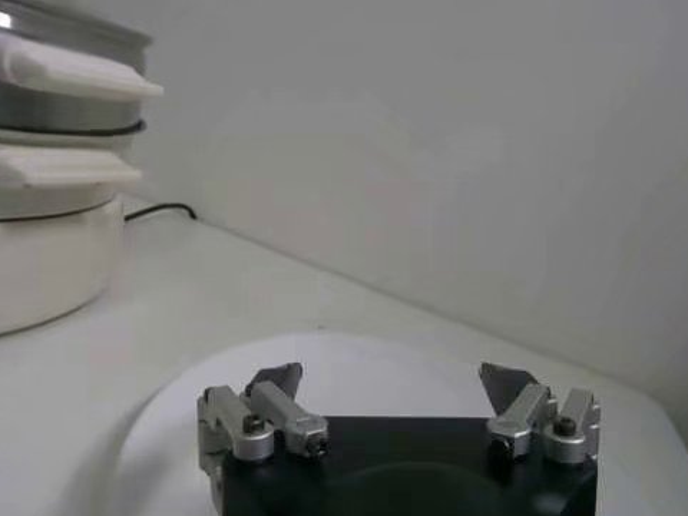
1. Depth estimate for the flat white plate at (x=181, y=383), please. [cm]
Approx. 31 centimetres
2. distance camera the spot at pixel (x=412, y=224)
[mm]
Approx. 577 millimetres
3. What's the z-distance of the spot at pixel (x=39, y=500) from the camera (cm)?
Approx. 24 centimetres
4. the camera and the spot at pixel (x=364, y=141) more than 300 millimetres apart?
Yes
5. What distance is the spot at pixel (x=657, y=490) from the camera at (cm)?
Approx. 36 centimetres
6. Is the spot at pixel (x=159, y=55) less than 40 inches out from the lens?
Yes
